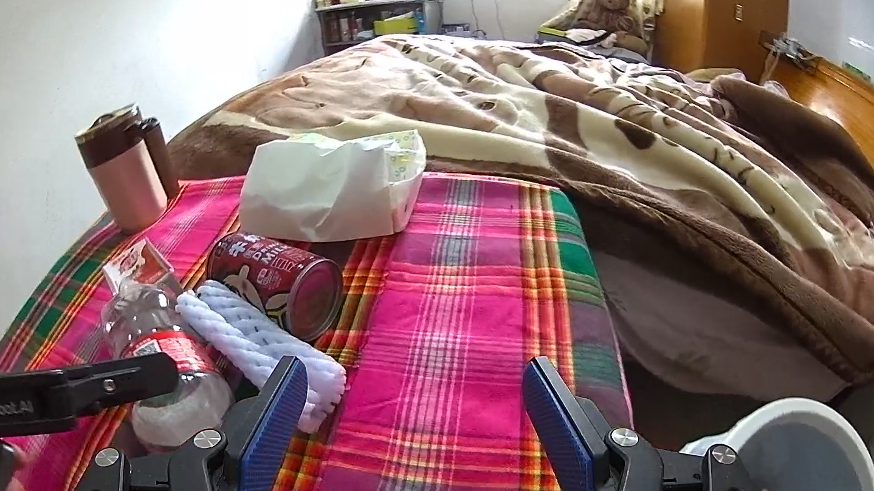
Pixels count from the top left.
Prompt: What width must the gripper clear to close on the can (metres)? Round it. Just the number.
Response: 0.04

Prompt: Of the brown blanket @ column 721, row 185 and the bottle @ column 140, row 320, which is a longer way from the camera?
Response: brown blanket

Prompt: how far between the brown blanket @ column 721, row 185 and the bottle @ column 140, row 320
Use metres. Round it. Just the number.
Response: 0.67

